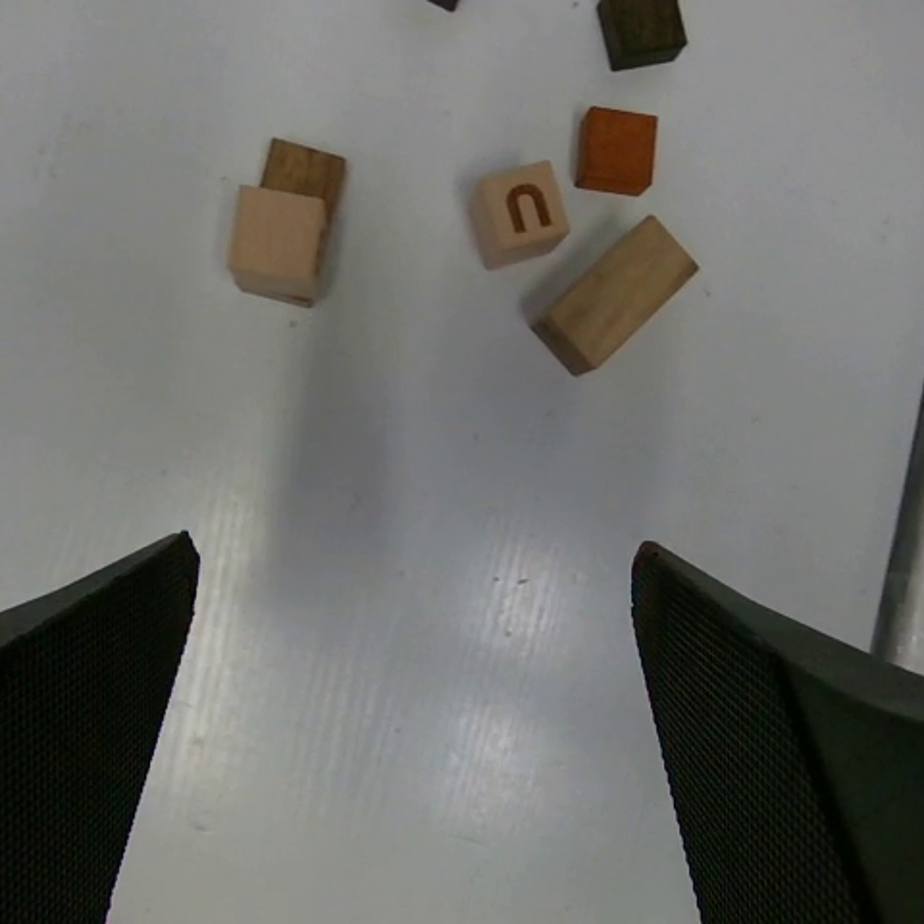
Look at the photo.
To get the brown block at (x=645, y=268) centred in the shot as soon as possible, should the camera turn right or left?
Right.

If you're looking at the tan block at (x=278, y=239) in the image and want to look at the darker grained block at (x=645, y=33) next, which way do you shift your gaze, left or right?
Right.

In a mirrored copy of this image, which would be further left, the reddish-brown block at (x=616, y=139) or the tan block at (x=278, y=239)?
The reddish-brown block.

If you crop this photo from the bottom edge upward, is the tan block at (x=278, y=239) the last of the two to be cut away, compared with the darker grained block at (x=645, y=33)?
No.

